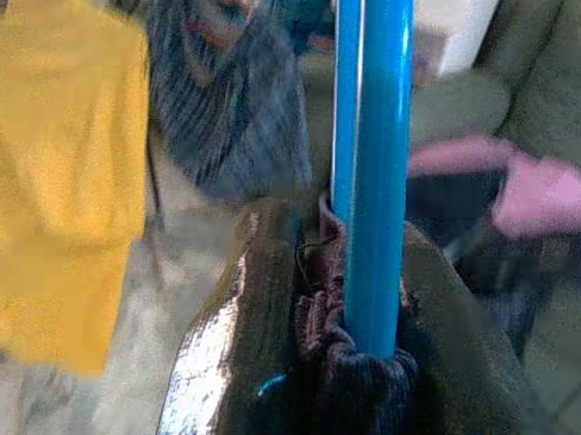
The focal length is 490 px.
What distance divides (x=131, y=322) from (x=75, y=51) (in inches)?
27.04

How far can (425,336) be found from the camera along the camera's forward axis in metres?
0.062

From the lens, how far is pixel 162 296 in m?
1.181

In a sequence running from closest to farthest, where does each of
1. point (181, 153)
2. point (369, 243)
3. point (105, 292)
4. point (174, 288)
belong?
point (369, 243) → point (105, 292) → point (181, 153) → point (174, 288)

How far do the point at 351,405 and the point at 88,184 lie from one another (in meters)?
0.658

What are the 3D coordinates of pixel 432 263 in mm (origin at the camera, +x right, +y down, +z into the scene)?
(21, 7, 72)

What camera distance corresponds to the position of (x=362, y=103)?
2.33 inches

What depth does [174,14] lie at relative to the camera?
84.9cm

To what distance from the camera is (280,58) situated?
0.826 meters

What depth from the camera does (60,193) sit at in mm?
649

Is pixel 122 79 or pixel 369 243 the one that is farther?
pixel 122 79

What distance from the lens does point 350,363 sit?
58 millimetres

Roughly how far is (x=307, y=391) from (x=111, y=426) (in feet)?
3.198

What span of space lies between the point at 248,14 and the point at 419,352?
87.6 centimetres

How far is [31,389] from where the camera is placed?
927mm

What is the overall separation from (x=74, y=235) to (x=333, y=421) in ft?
2.261

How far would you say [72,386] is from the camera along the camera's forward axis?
946 mm

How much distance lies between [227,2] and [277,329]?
0.905 metres

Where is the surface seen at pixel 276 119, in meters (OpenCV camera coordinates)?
(-0.024, -0.176, 0.851)

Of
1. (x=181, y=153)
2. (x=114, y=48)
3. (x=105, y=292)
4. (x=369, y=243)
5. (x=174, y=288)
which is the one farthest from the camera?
(x=174, y=288)

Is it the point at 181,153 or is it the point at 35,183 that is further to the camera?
the point at 181,153

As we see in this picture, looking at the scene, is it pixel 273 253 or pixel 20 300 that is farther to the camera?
pixel 20 300

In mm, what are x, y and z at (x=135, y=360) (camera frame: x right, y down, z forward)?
(-326, 300, 1017)
